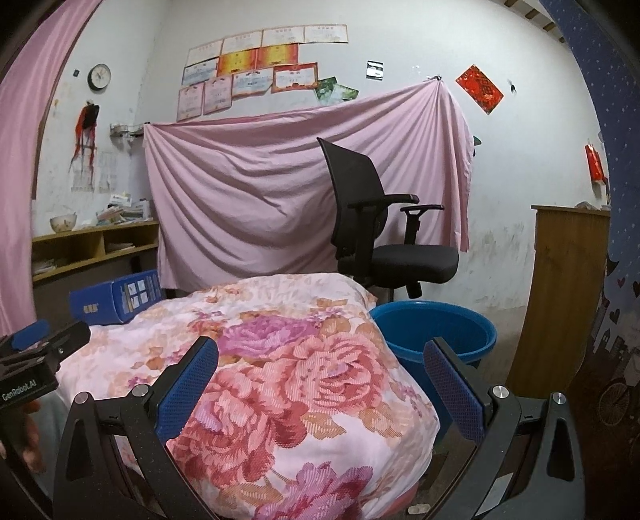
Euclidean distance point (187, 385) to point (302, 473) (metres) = 0.11
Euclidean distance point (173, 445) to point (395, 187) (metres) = 1.36
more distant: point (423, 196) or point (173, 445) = point (423, 196)
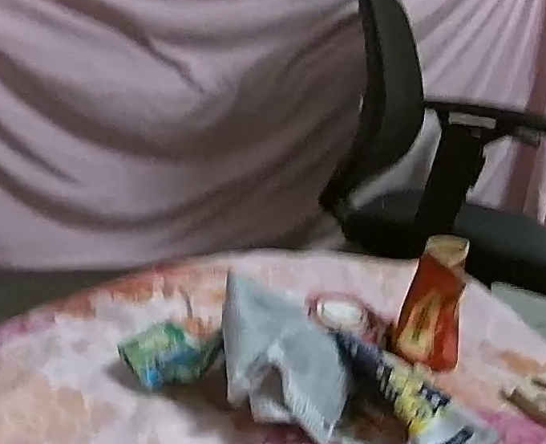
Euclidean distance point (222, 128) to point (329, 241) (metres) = 0.38
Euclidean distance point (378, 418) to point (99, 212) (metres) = 0.94
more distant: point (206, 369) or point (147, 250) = point (147, 250)
